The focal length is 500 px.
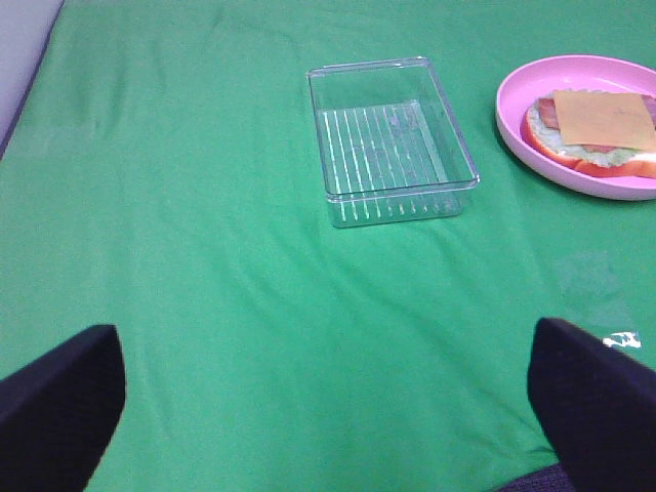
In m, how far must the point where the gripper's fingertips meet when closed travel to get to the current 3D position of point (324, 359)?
0.27

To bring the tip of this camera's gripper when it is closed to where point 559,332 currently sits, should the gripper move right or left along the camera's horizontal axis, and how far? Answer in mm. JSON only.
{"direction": "right", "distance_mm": 50}

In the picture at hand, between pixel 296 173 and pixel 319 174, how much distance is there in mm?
23

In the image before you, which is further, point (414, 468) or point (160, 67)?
point (160, 67)

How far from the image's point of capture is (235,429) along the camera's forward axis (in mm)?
351

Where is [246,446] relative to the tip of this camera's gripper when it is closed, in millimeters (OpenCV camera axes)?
(-54, 119, 223)

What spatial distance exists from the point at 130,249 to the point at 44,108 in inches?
9.94

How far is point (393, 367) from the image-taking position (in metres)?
0.38

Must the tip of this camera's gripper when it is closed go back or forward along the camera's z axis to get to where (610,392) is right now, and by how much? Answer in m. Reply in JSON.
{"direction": "back", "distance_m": 0.029}

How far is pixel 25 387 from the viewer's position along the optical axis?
0.287ft

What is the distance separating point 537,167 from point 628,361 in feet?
1.38

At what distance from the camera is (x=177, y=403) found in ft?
1.19

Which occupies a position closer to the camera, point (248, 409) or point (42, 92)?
point (248, 409)

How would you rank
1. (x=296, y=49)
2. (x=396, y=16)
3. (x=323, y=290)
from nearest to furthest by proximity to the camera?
(x=323, y=290) < (x=296, y=49) < (x=396, y=16)

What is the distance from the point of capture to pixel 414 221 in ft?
1.52

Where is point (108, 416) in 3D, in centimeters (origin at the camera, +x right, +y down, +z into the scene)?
(-4.8, 4.2, 11.2)

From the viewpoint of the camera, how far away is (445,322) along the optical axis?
1.309 feet

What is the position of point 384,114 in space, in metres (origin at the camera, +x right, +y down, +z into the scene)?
(0.065, -0.122, 0.563)

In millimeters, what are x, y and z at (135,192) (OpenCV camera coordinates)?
(-186, -31, 497)

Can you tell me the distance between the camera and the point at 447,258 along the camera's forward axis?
1.435 feet

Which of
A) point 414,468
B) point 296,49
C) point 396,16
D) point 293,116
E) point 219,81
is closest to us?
point 414,468

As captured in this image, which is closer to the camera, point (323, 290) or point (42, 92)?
point (323, 290)

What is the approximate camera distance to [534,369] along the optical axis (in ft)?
0.39

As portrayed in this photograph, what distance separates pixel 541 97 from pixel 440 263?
229 mm

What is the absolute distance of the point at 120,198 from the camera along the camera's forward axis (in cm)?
49.3

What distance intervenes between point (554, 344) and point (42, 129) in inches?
23.24

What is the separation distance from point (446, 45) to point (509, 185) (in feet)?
0.81
